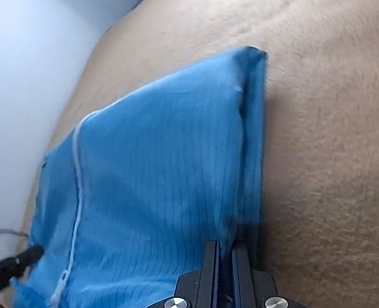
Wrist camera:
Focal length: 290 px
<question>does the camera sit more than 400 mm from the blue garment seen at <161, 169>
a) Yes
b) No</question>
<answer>b) No</answer>
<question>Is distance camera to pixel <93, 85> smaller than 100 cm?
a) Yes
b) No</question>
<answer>a) Yes</answer>
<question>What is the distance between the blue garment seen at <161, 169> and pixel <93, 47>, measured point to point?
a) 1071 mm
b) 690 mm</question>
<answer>b) 690 mm</answer>
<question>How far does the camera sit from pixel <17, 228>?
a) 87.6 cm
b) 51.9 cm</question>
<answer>b) 51.9 cm</answer>
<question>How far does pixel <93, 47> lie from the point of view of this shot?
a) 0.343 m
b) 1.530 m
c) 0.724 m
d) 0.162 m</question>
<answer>c) 0.724 m</answer>
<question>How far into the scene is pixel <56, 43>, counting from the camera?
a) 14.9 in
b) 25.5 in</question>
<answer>b) 25.5 in</answer>
